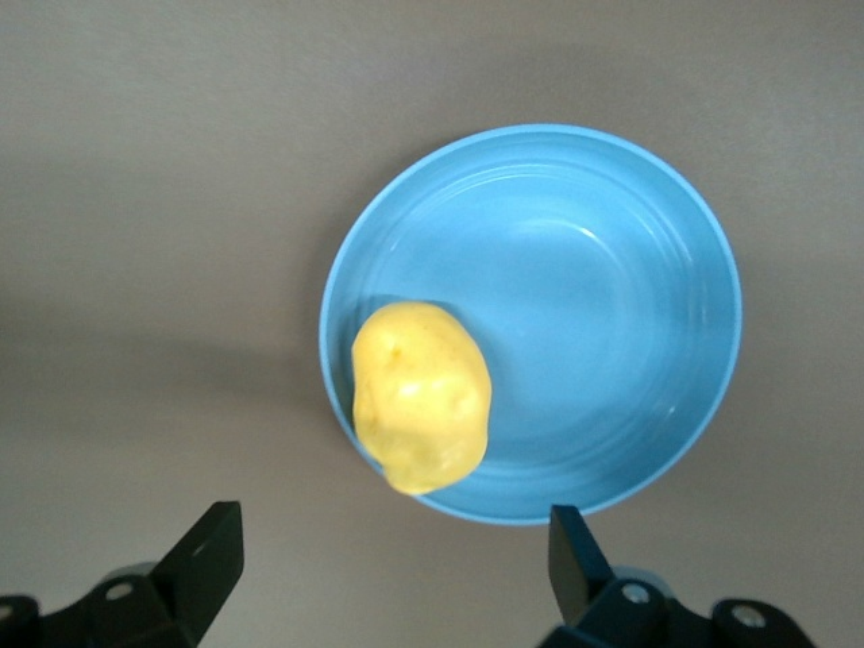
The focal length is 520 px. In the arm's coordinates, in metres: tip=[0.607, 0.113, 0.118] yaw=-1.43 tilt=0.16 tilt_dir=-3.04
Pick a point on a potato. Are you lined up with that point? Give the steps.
Potato: at (420, 394)
Where the gripper would land: (409, 421)
Error right in the picture ≈ 0.006 m
Error up in the picture ≈ 0.012 m
Picture right, in the arm's axes = (cos(yaw), sin(yaw)) = (cos(-1.43), sin(-1.43)) = (0.140, -0.990)
Picture up, in the arm's axes = (-sin(yaw), cos(yaw)) = (0.990, 0.140)
Move = error right × picture right + error up × picture up = 0.006 × (0.140, -0.990) + 0.012 × (0.990, 0.140) = (0.013, -0.004) m
New position = tip + move = (0.607, 0.113) + (0.013, -0.004) = (0.620, 0.109) m
Distance to move = √(0.013² + (-0.004)²) = 0.014 m
Lined up (within 0.02 m)? 0.014 < 0.02, so yes
